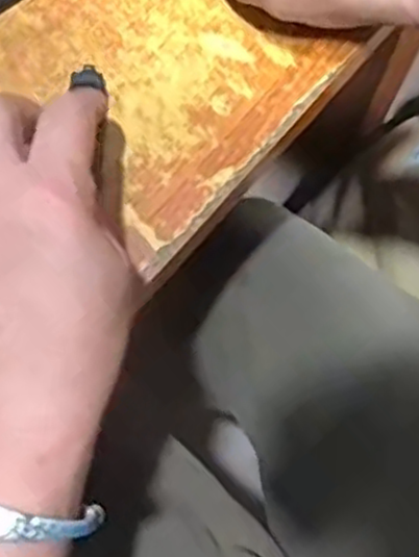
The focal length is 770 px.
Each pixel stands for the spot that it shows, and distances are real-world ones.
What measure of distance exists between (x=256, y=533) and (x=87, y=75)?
304 mm

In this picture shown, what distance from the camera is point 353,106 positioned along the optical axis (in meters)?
1.009

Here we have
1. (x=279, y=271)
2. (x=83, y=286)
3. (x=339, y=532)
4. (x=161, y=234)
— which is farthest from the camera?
(x=279, y=271)

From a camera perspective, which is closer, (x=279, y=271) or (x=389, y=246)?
(x=279, y=271)

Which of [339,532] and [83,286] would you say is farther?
[339,532]

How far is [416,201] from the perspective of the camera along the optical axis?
738 millimetres

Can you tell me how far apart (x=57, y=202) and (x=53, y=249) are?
1.7cm

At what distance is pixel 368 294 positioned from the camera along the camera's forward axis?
524mm

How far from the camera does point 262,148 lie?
1.213ft

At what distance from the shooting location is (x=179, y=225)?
359mm

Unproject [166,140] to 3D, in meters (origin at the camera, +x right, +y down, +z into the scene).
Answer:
(-0.021, -0.067, 0.370)

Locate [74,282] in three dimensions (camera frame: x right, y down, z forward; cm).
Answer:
(-4.8, 0.1, 27.4)

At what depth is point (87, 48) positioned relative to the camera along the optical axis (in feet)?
1.252

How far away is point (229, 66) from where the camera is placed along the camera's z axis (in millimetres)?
380

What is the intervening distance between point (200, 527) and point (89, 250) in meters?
0.251

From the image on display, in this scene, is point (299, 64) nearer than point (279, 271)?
Yes

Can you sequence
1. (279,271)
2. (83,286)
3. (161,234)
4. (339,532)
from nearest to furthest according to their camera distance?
(83,286)
(161,234)
(339,532)
(279,271)

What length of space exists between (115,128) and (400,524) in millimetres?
282

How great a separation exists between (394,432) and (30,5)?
0.330 meters

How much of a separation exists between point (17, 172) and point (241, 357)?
0.278 m

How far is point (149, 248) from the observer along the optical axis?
0.357 m

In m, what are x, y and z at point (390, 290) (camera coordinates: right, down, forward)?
(0.119, 0.008, 0.522)

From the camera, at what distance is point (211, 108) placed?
374 millimetres
